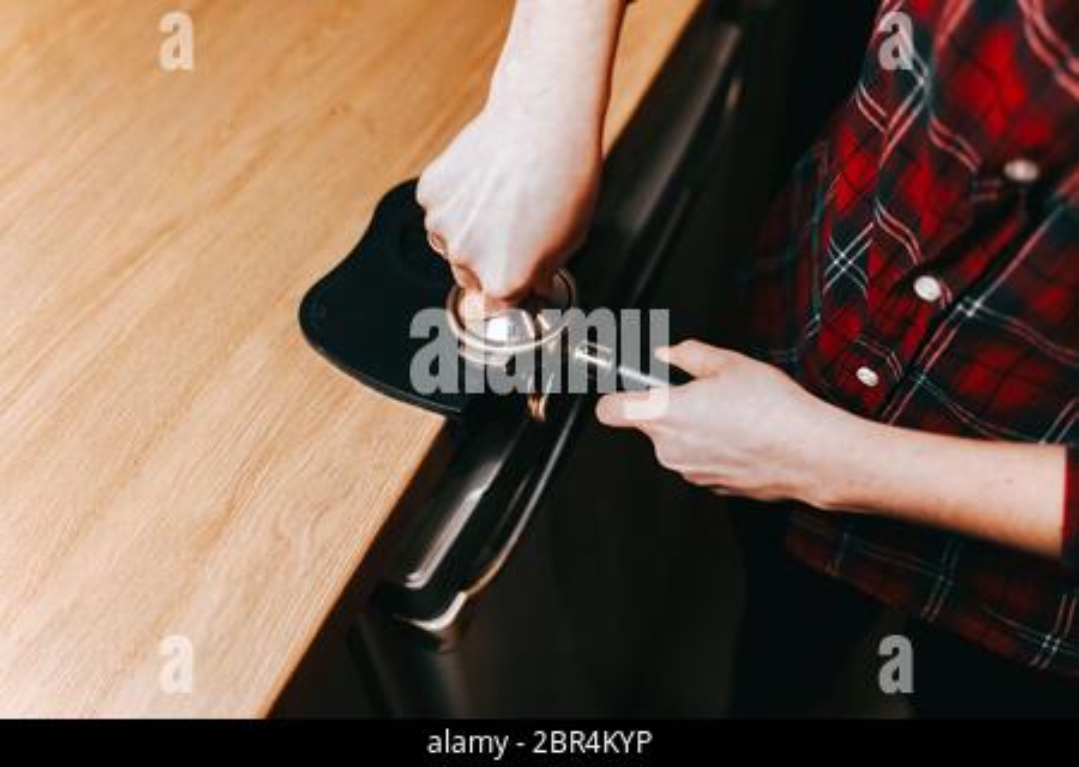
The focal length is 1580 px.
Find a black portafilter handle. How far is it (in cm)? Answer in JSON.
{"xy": [624, 370], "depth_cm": 90.4}
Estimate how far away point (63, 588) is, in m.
0.809
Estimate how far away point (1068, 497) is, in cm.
82.0
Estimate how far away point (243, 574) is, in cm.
81.3
